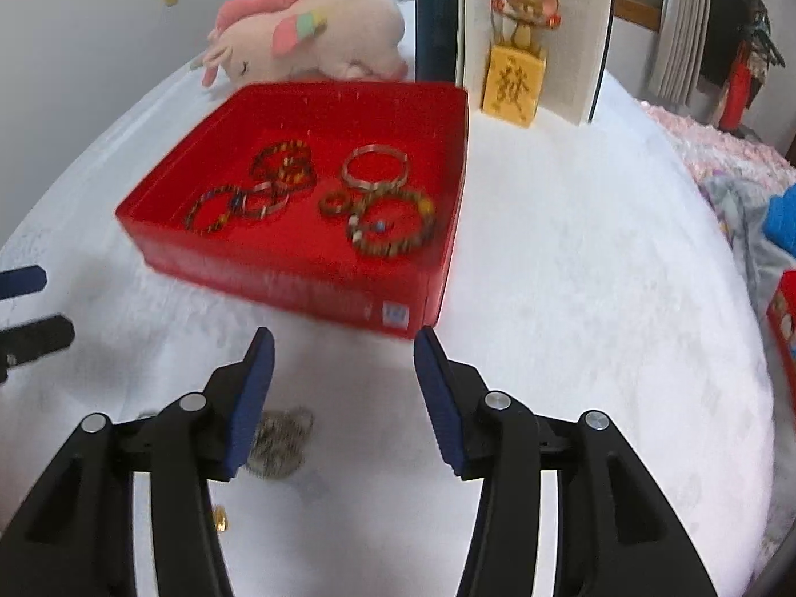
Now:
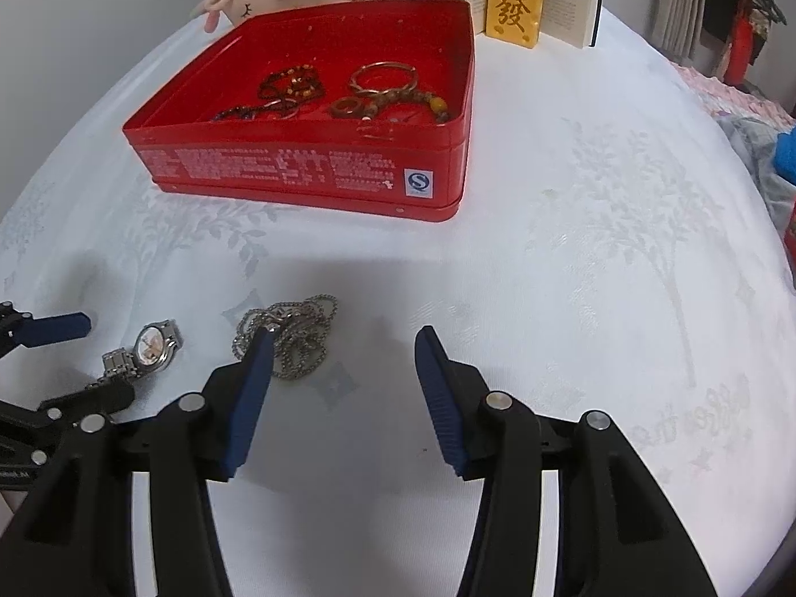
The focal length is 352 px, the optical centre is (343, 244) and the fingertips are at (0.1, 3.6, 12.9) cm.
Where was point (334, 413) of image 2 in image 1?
[310, 509]
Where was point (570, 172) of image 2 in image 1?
[550, 285]
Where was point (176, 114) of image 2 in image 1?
[167, 191]
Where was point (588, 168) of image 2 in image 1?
[568, 279]
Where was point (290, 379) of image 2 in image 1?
[271, 478]
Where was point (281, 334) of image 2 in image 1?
[264, 442]
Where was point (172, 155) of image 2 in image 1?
[163, 247]
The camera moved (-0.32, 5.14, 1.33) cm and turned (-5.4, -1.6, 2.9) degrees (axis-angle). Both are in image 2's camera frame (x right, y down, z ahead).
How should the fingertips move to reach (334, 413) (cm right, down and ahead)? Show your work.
Match in image 1: (310, 509)
Lens distortion: too large to triangulate
Depth by eye ≈ 14.8 cm
Right of the camera ≈ -0.4 cm
Down from the camera ≈ 7.7 cm
From the fingertips = (right, down, depth) - fingertips = (-0.4, 7.7, 14.8) - (0.1, 3.6, 12.9) = (-0.5, 4.1, 1.9) cm
Between the fingers? no
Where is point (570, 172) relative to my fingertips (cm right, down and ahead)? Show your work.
Match in image 1: (550, 285)
Lens distortion: too large to triangulate
Depth by eye ≈ 20.4 cm
Right of the camera ≈ 15.8 cm
Down from the camera ≈ -5.0 cm
From the fingertips = (right, down, depth) - fingertips = (15.8, -5.0, 20.4) - (0.1, 3.6, 12.9) = (15.7, -8.6, 7.5) cm
Between the fingers? no
